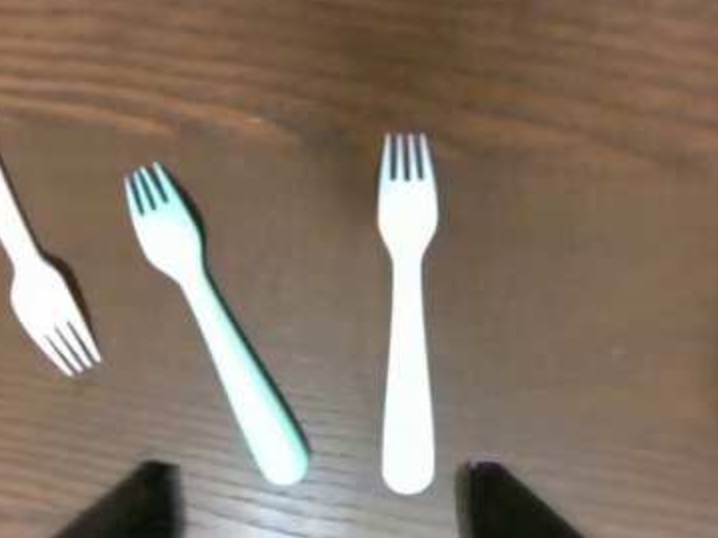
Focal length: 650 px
Length of the straight line joining the point at x=159, y=401 and the point at x=57, y=289? Give it in cm. Roughly is fine. Leave out the unit. Answer: 7
please estimate depth for the point at x=501, y=443
Give it in cm. Roughly is fine. Leave out the unit. Answer: 30
Depth estimate for the point at x=57, y=289, please. Give it in cm. Roughly is fine. Leave out the unit. Answer: 29
Tell me how far it is between the point at x=501, y=443 and the point at x=311, y=365. Give it in cm. Roughly is fine. Leave out the unit. Answer: 9
Distance between the point at x=495, y=127 and the point at x=713, y=415 please
Give it in cm. Roughly is fine. Leave out the unit. Answer: 16
